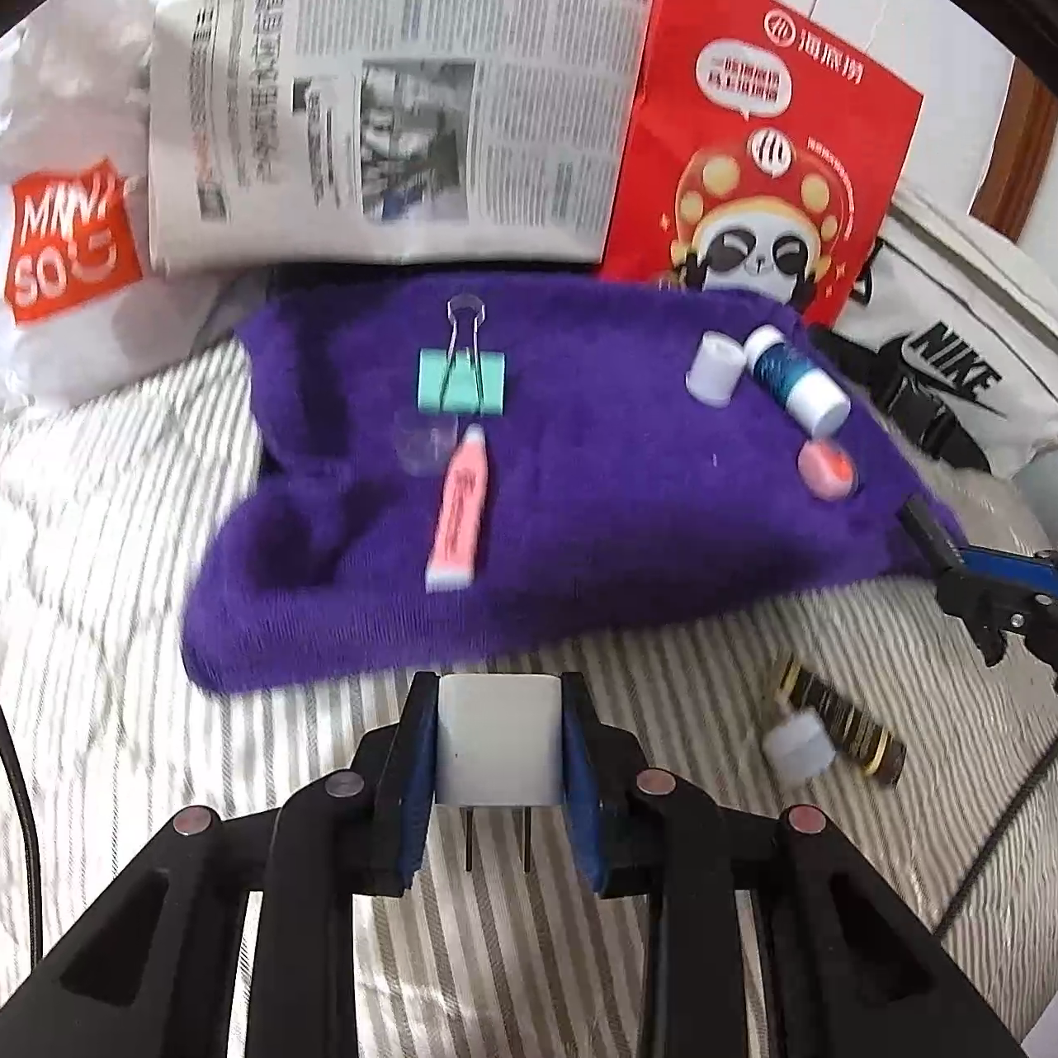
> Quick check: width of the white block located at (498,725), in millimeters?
roughly 25 millimeters
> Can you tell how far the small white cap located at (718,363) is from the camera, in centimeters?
Maybe 25 centimeters.
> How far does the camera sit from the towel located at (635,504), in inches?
Estimated at 8 inches.
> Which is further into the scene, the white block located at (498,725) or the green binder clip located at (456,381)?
I think the green binder clip.
